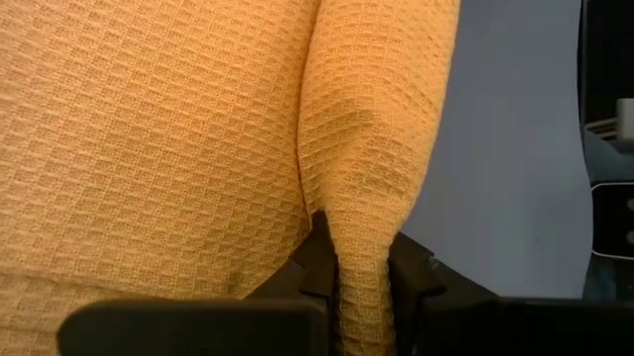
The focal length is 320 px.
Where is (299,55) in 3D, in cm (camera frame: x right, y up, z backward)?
(-0.7, 4.7, -11.9)

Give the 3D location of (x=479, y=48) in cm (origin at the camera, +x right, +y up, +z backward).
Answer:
(7.1, 5.9, -14.1)

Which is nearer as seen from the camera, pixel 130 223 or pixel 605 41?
pixel 130 223

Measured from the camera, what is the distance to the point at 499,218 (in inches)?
5.68

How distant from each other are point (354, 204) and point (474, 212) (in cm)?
7.4

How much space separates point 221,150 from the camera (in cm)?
10.8

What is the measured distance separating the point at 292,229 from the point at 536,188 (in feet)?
0.410

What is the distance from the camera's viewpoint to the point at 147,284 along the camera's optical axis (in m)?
0.098

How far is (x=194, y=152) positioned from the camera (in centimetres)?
10.5

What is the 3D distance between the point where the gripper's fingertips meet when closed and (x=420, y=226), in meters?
0.032

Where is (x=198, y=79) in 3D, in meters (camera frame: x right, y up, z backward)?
(-0.040, 0.034, -0.105)

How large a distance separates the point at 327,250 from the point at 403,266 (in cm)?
1.8

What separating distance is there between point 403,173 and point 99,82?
3.70 inches

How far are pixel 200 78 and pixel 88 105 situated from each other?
1.31 inches

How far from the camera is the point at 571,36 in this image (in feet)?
0.582

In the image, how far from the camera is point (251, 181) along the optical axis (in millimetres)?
112

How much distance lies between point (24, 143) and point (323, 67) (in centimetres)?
8.9

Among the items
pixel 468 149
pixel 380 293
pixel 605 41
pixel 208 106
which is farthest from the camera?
pixel 605 41

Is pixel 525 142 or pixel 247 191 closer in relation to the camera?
pixel 247 191

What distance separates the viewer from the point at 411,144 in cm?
9.4

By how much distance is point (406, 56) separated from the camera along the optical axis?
0.096m

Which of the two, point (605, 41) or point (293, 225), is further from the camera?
point (605, 41)

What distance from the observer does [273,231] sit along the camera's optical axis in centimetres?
11.4

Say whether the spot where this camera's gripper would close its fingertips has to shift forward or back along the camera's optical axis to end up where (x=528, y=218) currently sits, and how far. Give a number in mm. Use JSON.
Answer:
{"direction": "forward", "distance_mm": 45}

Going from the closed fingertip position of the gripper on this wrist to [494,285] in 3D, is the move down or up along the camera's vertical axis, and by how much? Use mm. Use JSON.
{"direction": "down", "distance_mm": 27}

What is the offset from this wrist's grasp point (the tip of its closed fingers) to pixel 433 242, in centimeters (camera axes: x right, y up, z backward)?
(3.4, -0.5, -1.6)

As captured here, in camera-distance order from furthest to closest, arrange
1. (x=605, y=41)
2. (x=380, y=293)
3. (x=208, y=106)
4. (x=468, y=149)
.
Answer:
(x=605, y=41)
(x=468, y=149)
(x=208, y=106)
(x=380, y=293)
